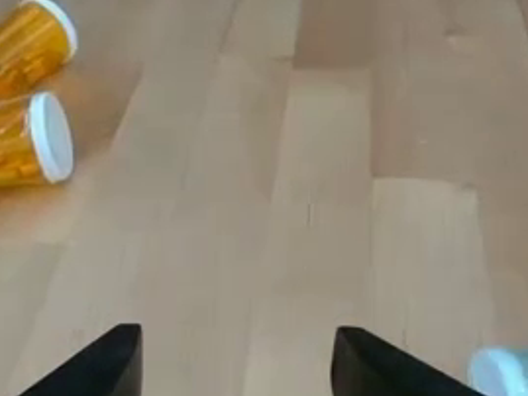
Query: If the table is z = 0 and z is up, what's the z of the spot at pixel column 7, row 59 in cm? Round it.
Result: 3
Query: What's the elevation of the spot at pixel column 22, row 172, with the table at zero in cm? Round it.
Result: 2
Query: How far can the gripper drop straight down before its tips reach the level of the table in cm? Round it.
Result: 12
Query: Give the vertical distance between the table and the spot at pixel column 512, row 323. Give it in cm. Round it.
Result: 0
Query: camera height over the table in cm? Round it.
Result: 22
